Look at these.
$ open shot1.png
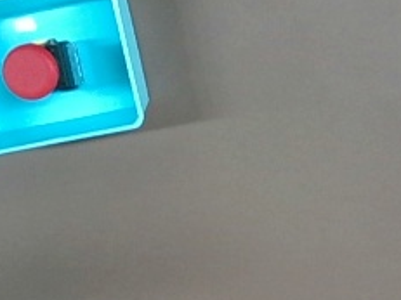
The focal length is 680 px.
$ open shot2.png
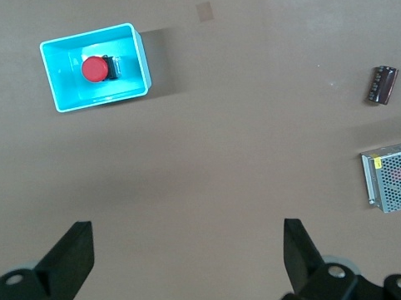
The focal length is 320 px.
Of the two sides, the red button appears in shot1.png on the left.
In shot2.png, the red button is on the left.
